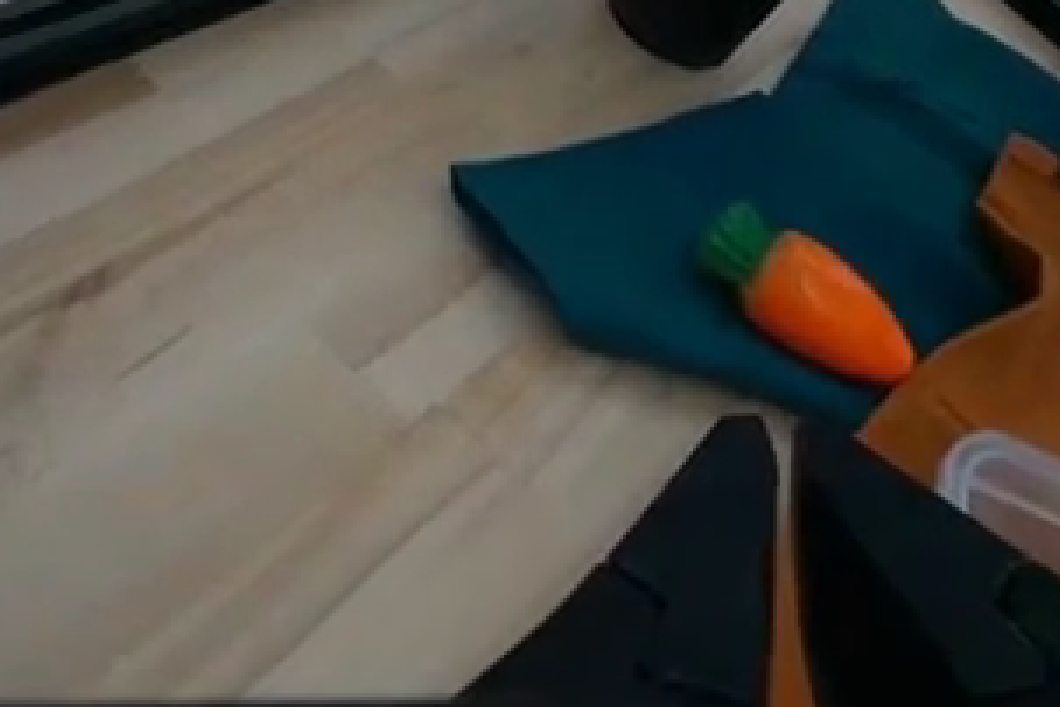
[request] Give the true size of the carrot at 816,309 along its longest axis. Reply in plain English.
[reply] It comes to about 0.090 m.
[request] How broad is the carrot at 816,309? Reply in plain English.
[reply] It measures about 0.037 m.
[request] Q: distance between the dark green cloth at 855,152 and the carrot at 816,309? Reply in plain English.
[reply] Just about 0.141 m.
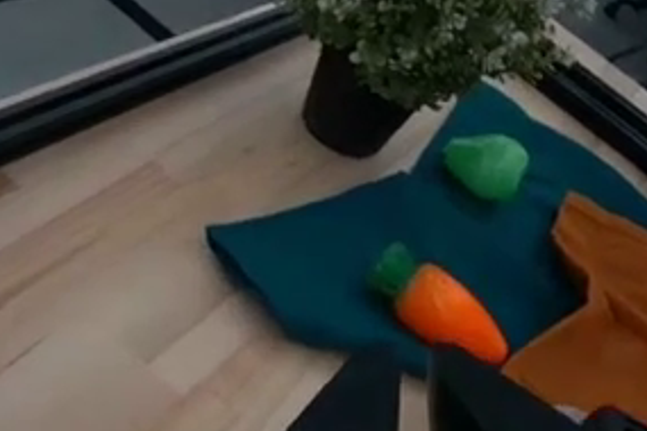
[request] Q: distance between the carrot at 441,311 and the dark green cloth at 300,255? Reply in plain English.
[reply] Just about 0.086 m.
